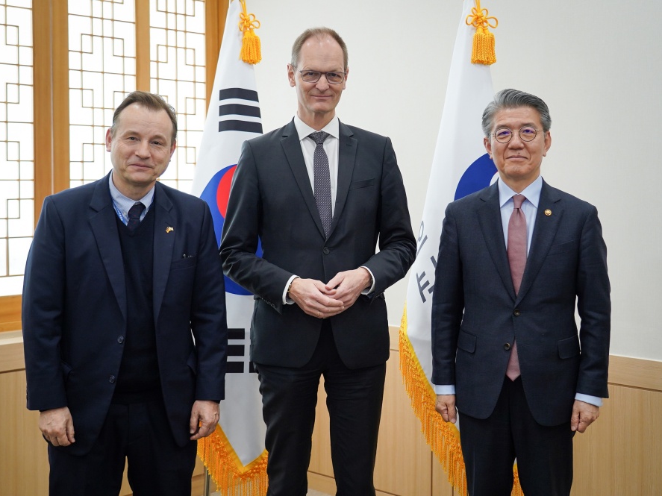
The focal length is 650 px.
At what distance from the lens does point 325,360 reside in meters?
1.95

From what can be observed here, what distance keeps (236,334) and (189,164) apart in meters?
1.58

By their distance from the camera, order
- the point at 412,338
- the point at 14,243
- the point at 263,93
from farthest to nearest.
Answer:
the point at 263,93 → the point at 14,243 → the point at 412,338

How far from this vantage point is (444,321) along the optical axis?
193 cm

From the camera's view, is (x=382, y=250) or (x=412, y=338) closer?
(x=382, y=250)

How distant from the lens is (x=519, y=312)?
181 centimetres

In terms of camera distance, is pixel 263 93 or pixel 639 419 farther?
pixel 263 93

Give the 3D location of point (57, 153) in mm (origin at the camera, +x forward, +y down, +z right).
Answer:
(3385, -494, -1425)

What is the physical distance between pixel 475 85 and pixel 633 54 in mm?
684

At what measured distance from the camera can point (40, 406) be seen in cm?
169

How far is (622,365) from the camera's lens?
8.94 ft

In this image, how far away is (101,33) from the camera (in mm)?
3554

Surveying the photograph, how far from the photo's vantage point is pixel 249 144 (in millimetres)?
2069

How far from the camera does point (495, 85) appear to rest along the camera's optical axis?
10.0 feet

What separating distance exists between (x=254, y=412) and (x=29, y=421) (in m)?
1.12

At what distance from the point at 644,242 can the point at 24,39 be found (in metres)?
3.07

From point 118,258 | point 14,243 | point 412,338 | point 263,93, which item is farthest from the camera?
point 263,93

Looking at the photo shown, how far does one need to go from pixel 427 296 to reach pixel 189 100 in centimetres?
218

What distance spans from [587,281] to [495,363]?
0.34 meters

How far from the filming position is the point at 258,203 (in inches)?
79.3

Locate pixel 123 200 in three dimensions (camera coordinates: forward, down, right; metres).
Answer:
(1.86, -0.14, -0.59)

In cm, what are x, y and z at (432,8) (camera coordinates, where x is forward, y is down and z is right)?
(327, -121, 51)
